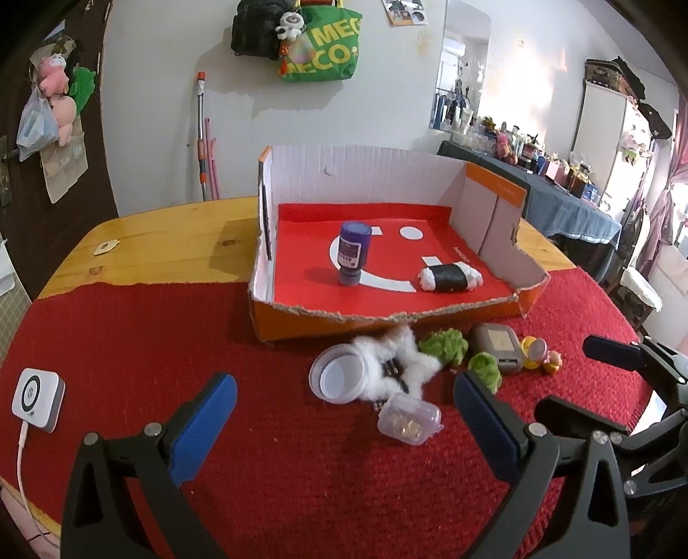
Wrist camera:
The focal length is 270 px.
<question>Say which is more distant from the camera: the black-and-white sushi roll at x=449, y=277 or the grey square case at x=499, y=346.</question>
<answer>The black-and-white sushi roll is the more distant one.</answer>
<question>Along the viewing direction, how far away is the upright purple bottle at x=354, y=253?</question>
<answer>22 cm or so.</answer>
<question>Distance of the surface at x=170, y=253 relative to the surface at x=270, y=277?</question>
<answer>Around 16 cm, point to point.</answer>
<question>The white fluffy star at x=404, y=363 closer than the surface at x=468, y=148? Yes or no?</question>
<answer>Yes.</answer>
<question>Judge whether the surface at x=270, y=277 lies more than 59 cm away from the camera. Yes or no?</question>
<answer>No.</answer>
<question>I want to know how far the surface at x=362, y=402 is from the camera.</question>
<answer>Close to 17 cm.</answer>
